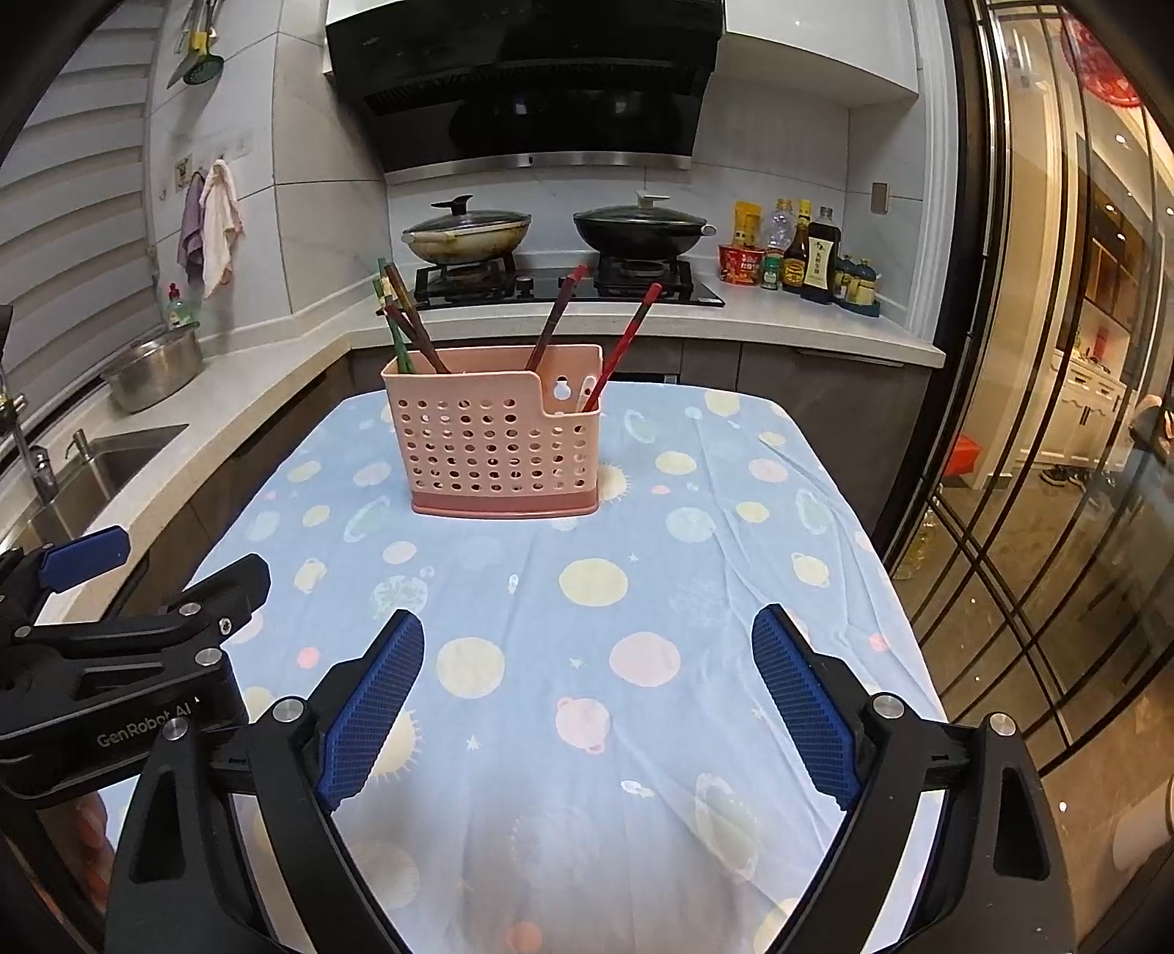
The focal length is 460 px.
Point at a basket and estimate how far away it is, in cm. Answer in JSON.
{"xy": [486, 445], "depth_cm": 37.9}
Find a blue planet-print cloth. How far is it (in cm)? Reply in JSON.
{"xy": [588, 773], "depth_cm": 23.4}
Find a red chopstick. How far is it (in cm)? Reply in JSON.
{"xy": [654, 289], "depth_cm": 36.0}
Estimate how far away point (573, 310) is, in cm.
81.8
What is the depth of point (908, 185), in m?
0.735
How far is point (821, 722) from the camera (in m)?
0.072
